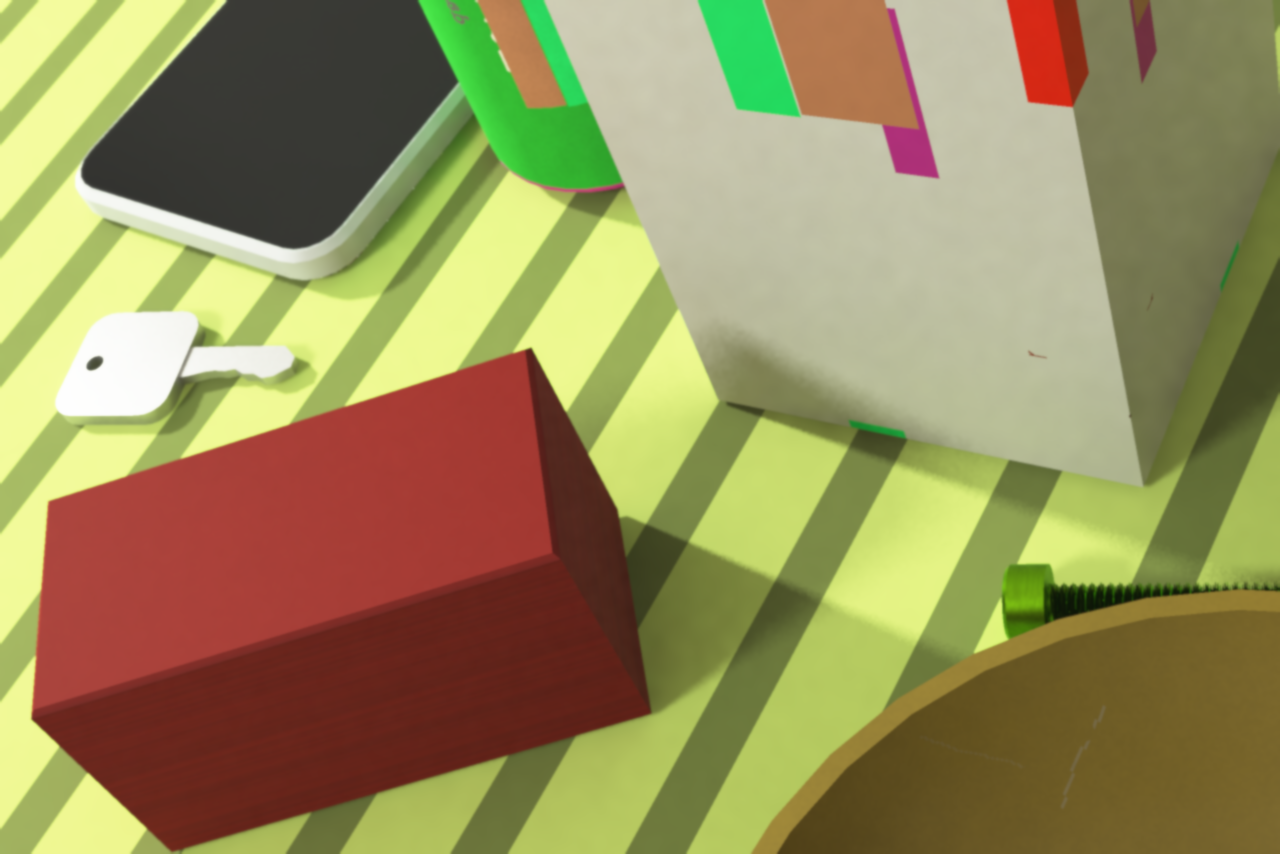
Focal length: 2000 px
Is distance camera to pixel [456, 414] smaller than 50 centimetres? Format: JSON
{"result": true}
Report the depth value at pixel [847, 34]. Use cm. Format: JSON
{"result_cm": 24.7}
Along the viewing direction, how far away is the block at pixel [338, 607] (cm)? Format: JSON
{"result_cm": 27.4}
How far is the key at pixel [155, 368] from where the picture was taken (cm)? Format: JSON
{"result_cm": 37.8}
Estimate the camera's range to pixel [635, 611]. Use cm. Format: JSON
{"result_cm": 31.4}
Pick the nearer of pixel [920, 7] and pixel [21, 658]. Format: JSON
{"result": "pixel [920, 7]"}
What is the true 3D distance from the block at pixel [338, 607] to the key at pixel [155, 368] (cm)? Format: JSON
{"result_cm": 12.0}
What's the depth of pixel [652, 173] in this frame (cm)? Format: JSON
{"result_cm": 29.0}
